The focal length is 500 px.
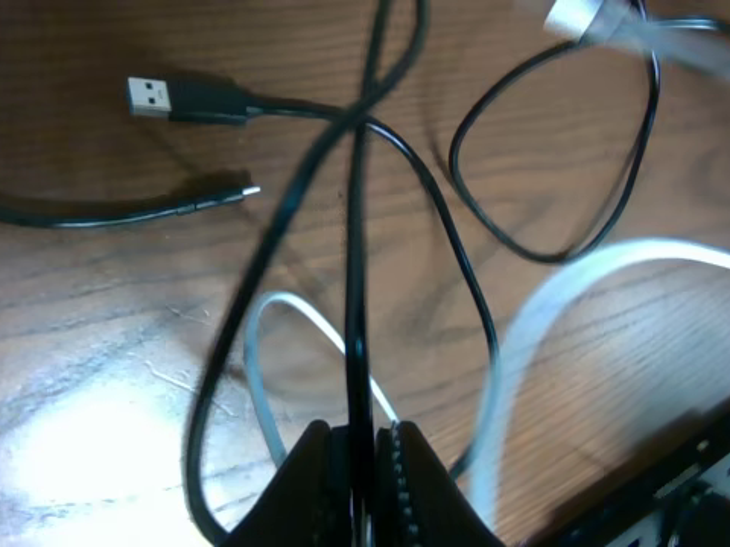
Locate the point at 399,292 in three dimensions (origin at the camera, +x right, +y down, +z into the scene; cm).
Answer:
(1.6, 0.9, 23.4)

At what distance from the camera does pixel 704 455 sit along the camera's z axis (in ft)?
1.121

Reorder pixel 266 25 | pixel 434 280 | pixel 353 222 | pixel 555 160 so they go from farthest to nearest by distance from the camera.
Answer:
pixel 555 160, pixel 434 280, pixel 353 222, pixel 266 25

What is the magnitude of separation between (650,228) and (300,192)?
237 mm

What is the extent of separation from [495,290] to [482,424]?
7.4 centimetres

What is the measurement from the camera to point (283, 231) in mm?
204

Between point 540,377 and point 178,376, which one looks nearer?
point 178,376

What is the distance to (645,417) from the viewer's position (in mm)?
339

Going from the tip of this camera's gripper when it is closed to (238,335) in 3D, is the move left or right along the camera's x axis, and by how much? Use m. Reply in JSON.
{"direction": "left", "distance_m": 0.050}

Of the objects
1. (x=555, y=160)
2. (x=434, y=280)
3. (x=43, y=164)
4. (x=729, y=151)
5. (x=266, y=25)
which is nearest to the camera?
(x=43, y=164)

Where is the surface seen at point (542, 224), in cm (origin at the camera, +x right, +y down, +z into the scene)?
(9.8, -2.7, 27.2)

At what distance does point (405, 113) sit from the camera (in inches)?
8.84

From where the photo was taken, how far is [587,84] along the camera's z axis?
276 mm

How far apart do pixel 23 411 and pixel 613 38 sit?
338 millimetres

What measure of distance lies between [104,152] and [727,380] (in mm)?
449

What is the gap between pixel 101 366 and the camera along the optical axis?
179mm

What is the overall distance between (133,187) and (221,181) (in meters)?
0.032

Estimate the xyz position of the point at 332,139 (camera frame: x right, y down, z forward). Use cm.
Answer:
(-1.4, -5.7, 21.0)

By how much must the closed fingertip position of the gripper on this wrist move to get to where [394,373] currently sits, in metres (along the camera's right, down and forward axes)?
(0.016, 0.014, 0.143)

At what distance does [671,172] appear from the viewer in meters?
0.320

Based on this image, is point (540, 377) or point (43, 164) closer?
point (43, 164)

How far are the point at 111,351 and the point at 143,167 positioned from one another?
0.068 meters

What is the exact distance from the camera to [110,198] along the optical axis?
17.4cm

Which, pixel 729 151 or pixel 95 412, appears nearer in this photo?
pixel 95 412

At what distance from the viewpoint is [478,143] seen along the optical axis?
246 millimetres

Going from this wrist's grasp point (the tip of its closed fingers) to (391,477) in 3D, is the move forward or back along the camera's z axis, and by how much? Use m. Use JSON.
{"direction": "back", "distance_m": 0.020}

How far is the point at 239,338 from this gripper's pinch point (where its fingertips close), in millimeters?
117
